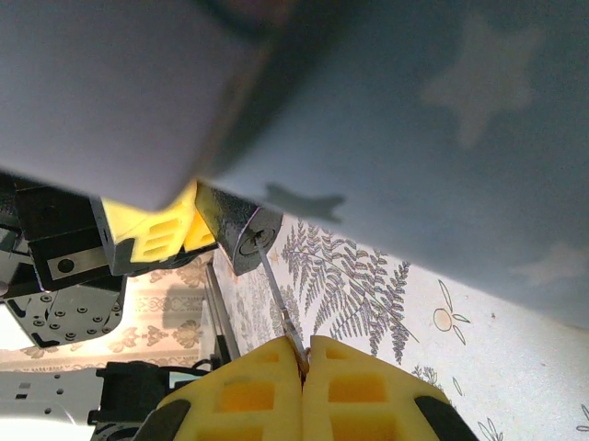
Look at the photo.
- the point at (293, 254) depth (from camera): 26 centimetres
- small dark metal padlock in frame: true
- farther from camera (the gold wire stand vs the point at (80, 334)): not in view
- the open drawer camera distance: no open drawer in view
